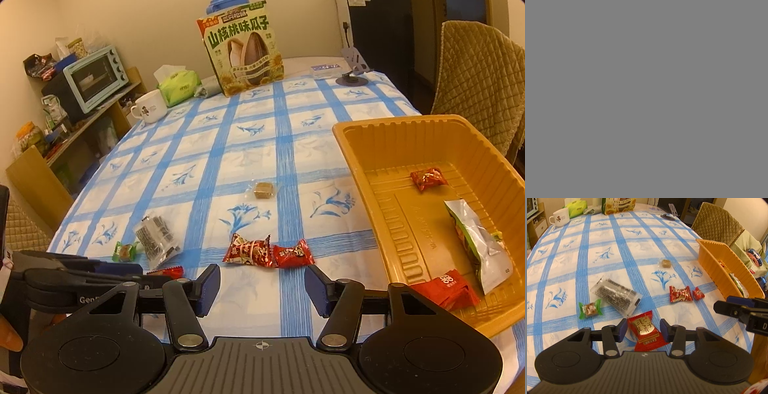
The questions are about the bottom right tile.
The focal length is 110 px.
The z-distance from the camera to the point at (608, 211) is 17 inches.
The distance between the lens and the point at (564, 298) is 7 inches.
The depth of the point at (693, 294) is 9 inches.
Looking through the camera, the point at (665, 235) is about 15 inches away.
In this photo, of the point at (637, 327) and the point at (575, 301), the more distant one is the point at (575, 301).
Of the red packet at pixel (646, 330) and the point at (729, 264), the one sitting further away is the point at (729, 264).
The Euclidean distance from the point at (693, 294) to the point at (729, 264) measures 11 inches.
